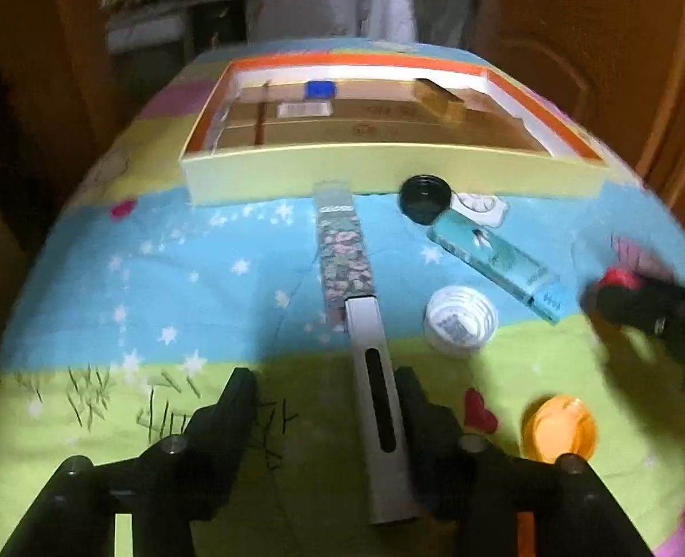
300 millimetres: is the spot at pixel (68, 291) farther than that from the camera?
no
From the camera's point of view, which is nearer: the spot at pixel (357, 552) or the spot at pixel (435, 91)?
the spot at pixel (357, 552)
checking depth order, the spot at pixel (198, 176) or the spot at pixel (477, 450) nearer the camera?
the spot at pixel (477, 450)
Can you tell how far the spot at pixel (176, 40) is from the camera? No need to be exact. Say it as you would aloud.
one thousand three hundred twenty-two millimetres
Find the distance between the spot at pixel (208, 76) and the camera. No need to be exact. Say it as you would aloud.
three hundred eighty millimetres
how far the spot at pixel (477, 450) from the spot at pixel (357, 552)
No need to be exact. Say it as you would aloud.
fifty-four millimetres
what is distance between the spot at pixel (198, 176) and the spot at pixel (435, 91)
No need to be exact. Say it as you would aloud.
two hundred twenty millimetres
